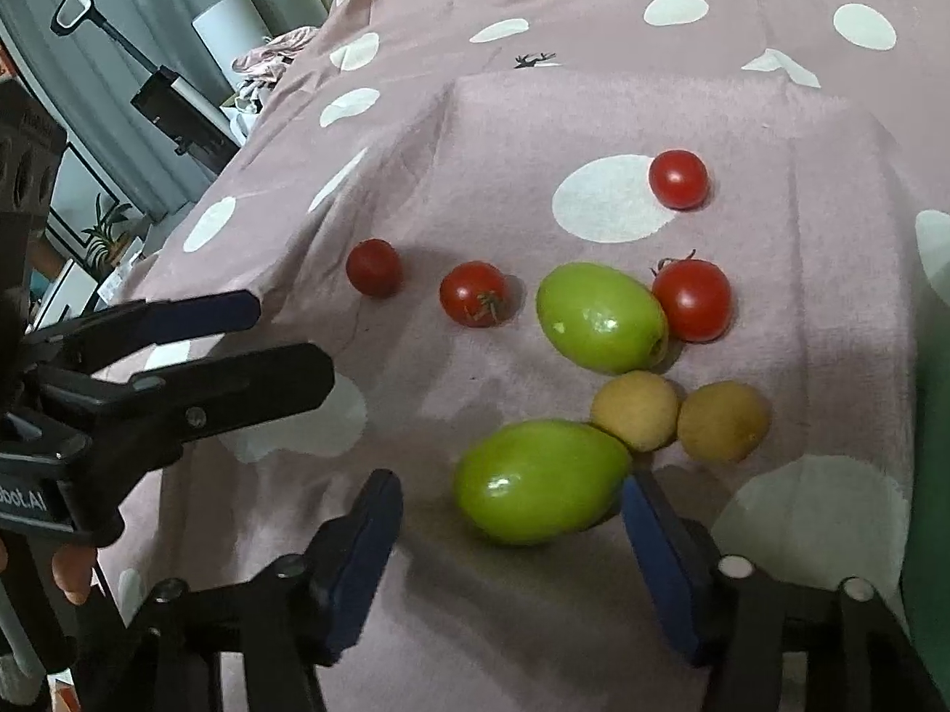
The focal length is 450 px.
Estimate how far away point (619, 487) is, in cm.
11.9
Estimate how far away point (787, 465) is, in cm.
11.2
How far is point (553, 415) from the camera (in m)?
0.16
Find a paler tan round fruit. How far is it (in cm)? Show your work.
Location: (638, 407)
Endpoints: (604, 386), (675, 431)
Size in pixels = √((675 - 604)² + (431 - 386)²) = 84 px
Physical size ≈ 2.6 cm
Distance from the camera = focal length · physical size / size in pixels = 450 · 2.6 / 84 = 13.9 cm
